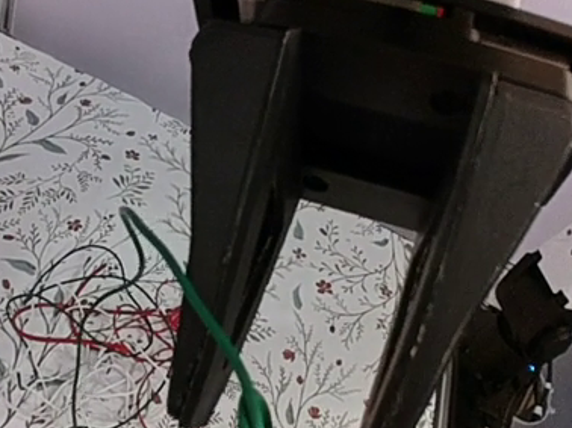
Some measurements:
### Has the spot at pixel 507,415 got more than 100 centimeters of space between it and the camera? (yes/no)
No

